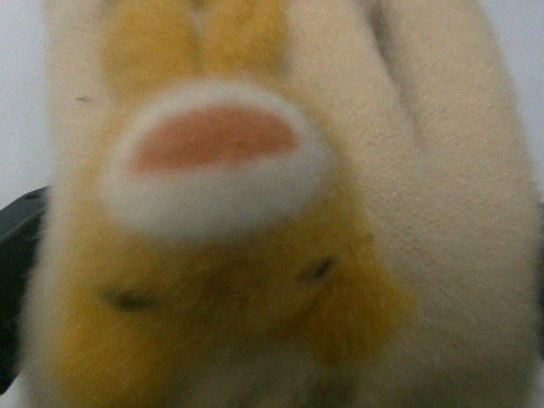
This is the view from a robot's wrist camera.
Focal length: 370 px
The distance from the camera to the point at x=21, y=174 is ten centimetres.
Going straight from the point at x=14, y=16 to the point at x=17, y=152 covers five centimetres.
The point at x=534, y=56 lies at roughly twelve centimetres from the camera.
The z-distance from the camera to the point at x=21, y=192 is ten centimetres.
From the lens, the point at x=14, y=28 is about eleven centimetres away.
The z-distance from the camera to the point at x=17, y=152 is ten centimetres.
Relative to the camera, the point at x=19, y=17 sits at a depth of eleven centimetres.
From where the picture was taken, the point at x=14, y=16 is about eleven centimetres away.
